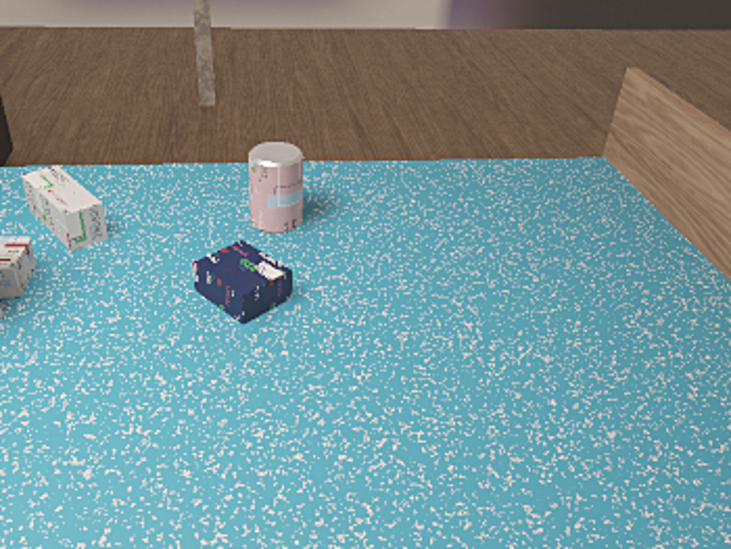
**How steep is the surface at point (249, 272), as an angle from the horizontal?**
0°

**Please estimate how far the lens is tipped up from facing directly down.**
55°

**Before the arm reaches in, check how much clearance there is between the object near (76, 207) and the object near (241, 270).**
176 millimeters

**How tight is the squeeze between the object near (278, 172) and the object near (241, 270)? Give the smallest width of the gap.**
87 millimeters

